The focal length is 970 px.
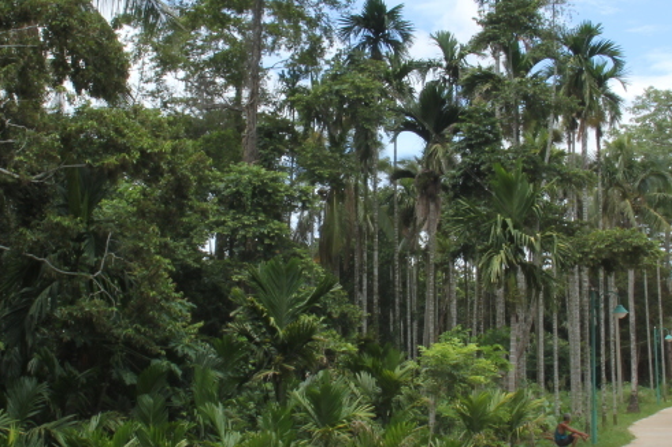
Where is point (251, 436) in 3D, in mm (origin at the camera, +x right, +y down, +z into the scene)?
(-1003, 2513, 11308)

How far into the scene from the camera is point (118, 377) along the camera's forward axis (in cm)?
1791

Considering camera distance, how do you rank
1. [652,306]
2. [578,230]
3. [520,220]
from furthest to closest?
[652,306] → [578,230] → [520,220]

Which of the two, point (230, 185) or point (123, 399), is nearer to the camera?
point (123, 399)

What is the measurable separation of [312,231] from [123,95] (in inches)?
516

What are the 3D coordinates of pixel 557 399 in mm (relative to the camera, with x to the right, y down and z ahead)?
(5752, 4598, 25378)

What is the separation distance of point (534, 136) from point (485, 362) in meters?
12.8

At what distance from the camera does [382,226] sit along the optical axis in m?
39.8

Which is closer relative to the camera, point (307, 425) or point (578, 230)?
point (307, 425)

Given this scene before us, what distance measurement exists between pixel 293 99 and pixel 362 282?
1005 centimetres

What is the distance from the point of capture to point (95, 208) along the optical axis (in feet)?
56.5

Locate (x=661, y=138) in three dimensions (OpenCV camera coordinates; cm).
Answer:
(1603, -418, 4843)

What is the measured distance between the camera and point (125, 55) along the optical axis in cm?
1748

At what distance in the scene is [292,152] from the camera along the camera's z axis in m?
29.4

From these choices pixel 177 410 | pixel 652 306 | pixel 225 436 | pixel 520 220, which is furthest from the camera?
pixel 652 306

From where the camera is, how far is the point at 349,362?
19090 millimetres

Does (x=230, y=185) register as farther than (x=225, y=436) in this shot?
Yes

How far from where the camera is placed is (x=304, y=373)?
17.3m

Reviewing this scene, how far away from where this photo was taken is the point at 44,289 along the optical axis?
678 inches

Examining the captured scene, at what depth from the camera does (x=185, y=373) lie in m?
19.1

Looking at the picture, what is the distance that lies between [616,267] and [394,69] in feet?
30.8

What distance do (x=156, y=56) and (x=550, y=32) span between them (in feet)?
42.3

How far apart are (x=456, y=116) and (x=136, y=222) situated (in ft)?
47.7
